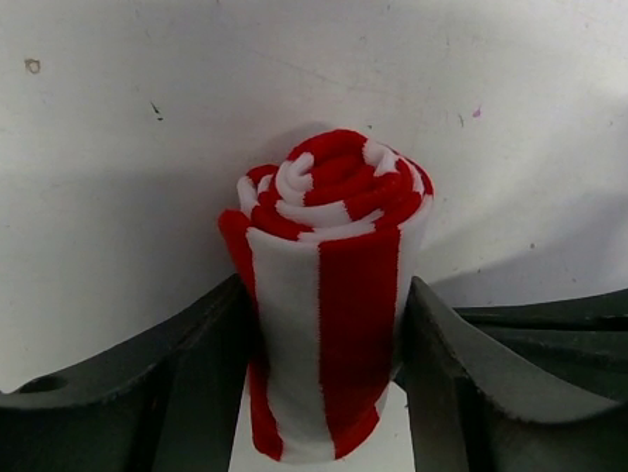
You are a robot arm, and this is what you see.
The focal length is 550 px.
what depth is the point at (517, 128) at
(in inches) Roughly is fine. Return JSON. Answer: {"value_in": 7}
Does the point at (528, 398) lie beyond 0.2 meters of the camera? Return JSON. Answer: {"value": false}
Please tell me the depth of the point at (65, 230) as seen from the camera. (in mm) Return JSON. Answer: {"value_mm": 127}
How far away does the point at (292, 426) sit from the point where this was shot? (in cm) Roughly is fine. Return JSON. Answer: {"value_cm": 14}
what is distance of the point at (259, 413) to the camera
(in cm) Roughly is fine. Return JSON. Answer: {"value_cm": 15}
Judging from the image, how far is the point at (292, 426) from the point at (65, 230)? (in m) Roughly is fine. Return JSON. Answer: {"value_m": 0.07}
